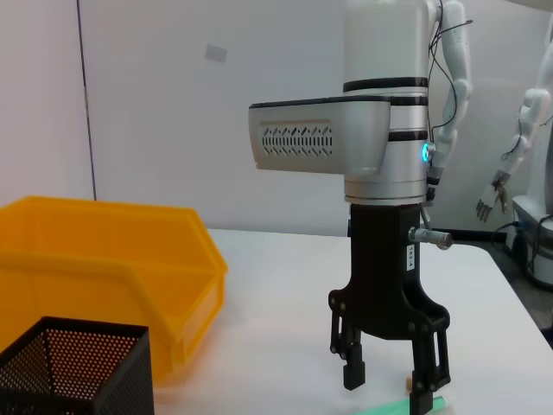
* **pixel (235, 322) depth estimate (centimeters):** 54.6
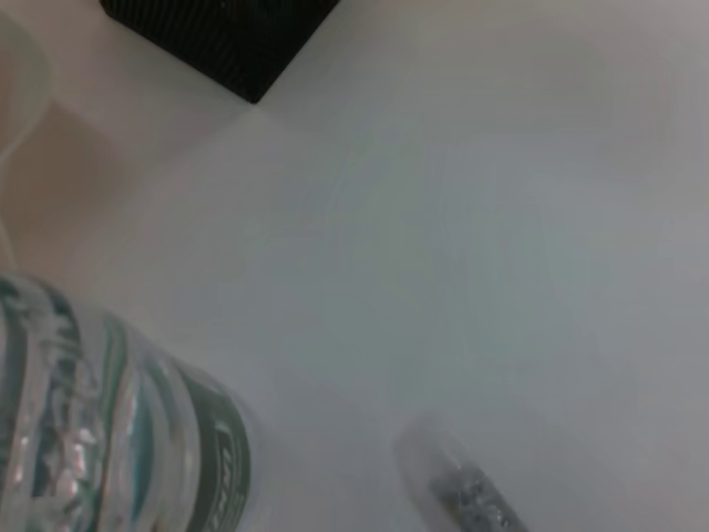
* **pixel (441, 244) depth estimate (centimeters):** 21.8
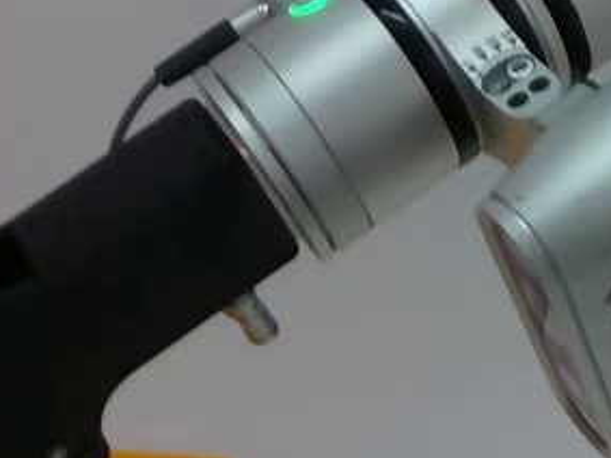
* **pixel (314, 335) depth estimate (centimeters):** 79.9
